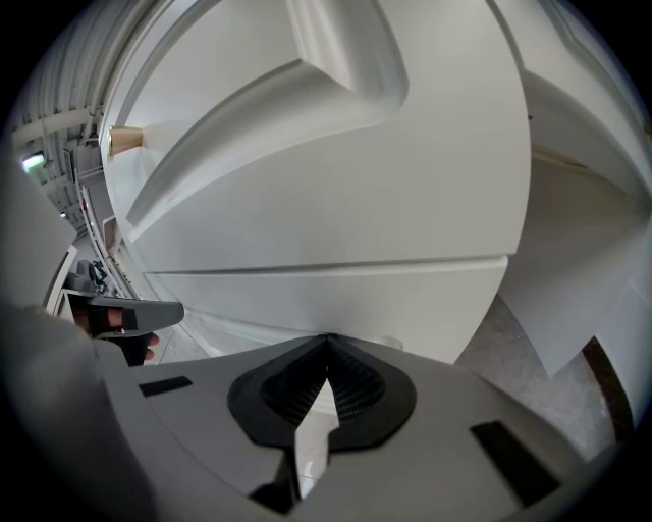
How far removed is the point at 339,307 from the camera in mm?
97

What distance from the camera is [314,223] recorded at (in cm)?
7.5

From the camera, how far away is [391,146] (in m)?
0.049

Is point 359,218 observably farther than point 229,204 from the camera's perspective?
No

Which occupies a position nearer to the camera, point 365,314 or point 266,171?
point 266,171

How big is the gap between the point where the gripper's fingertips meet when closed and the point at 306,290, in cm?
3.5

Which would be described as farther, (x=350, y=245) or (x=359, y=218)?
(x=350, y=245)

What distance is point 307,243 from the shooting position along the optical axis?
8.1cm

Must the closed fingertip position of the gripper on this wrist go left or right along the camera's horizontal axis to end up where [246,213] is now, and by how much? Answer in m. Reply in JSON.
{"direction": "left", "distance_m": 0.041}

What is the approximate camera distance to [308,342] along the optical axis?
9.3cm

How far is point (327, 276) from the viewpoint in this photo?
8.9 centimetres

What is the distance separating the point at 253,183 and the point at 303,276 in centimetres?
6.1

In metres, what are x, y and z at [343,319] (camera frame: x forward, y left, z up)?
(0.100, -0.011, -0.041)

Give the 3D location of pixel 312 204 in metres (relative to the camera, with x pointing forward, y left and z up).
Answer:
(0.070, 0.007, 0.026)

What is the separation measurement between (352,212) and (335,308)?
0.065 metres

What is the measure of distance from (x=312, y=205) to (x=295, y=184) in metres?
0.013

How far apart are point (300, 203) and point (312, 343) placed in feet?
0.275

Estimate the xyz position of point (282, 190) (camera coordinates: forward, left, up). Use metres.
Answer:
(0.070, 0.022, 0.034)

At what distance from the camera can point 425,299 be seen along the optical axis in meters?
0.080

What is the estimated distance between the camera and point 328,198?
0.065m

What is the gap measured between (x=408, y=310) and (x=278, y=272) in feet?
0.281

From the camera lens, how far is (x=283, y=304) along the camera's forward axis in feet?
0.347

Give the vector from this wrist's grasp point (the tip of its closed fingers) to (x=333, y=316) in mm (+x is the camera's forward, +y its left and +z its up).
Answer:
(-6, -11, 14)

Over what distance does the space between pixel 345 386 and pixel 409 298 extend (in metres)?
0.067
